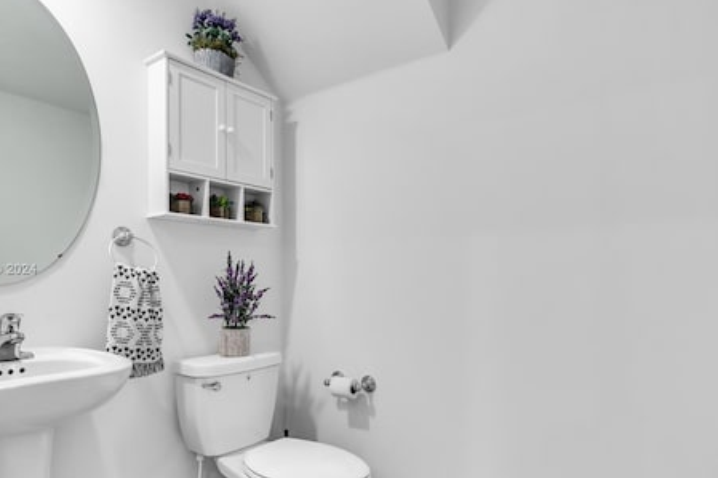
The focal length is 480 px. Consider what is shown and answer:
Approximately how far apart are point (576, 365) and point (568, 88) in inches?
36.6

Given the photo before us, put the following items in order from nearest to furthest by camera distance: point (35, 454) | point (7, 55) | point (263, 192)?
point (35, 454) → point (7, 55) → point (263, 192)

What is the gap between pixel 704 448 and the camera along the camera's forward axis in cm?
139

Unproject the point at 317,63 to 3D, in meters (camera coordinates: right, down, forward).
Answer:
(-0.19, -0.78, 2.20)

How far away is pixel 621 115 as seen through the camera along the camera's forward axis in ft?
5.21

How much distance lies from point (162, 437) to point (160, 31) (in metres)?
1.61

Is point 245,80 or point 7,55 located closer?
point 7,55

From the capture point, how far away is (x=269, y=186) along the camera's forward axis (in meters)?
2.18

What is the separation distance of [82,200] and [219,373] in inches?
30.9

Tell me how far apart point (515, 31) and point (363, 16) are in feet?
1.93

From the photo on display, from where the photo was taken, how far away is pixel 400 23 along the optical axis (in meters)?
1.94

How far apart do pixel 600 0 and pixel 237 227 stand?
5.26ft

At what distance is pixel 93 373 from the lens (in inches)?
48.3

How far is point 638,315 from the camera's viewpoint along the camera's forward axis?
1518 millimetres

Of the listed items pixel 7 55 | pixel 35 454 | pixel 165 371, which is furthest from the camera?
pixel 165 371

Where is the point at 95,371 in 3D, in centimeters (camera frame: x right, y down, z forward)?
(-70, 35, 123)

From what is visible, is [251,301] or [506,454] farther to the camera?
[251,301]

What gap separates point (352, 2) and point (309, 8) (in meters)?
0.19

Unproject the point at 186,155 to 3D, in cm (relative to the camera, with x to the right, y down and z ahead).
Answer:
(-66, -31, 185)

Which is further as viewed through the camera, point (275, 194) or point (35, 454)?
point (275, 194)

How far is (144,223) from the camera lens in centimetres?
182

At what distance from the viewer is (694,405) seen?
1415mm

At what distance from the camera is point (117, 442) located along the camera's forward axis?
1676 mm
